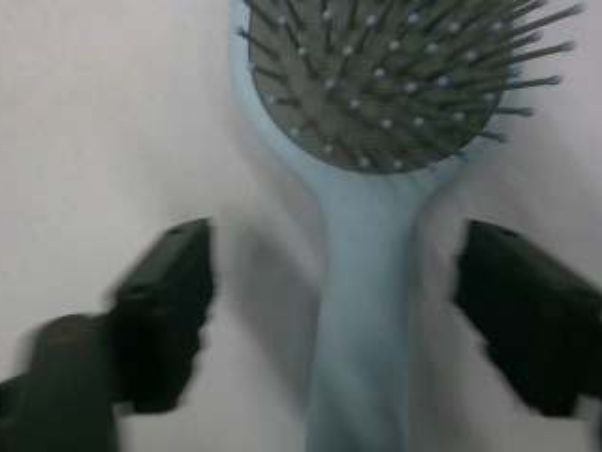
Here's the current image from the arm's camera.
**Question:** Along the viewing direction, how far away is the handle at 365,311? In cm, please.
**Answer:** 10.0cm.

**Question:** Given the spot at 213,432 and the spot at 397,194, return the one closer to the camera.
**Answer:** The spot at 397,194.

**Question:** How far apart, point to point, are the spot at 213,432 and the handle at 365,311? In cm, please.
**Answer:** 6.0cm.

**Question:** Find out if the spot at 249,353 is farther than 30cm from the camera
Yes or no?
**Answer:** No.

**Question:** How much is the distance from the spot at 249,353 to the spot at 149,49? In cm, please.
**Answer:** 9.0cm.

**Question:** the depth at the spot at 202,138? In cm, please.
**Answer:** 11.4cm.

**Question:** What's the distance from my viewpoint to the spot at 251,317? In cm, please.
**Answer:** 11.7cm.

